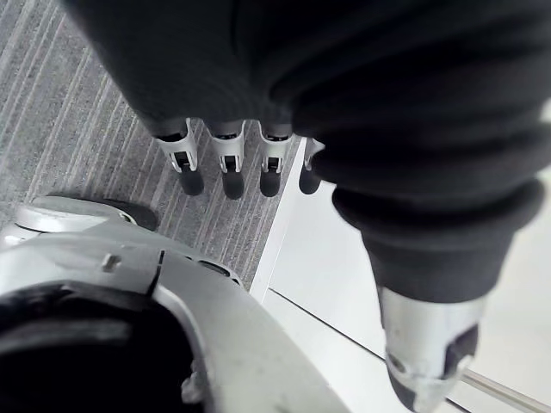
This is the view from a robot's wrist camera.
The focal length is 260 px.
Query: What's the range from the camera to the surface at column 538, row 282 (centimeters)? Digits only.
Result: 17.8
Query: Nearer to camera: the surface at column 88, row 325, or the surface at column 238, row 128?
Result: surface at column 88, row 325
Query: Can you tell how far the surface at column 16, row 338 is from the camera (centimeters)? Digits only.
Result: 7.7
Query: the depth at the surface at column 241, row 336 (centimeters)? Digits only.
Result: 6.1
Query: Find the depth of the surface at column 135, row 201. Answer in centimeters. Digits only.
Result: 50.7
